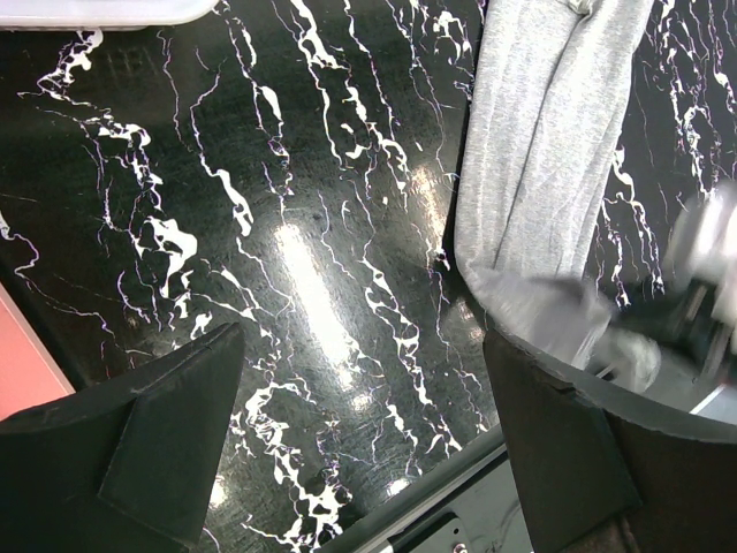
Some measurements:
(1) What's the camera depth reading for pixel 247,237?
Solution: About 34.7 cm.
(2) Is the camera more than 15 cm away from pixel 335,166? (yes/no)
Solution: Yes.
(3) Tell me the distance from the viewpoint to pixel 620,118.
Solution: About 48.4 cm.
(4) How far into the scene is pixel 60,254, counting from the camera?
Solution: About 29.7 cm.
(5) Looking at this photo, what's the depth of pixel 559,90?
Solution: About 45.6 cm.
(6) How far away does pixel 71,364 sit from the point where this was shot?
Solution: About 30.4 cm.
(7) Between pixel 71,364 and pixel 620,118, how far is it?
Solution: About 56.0 cm.
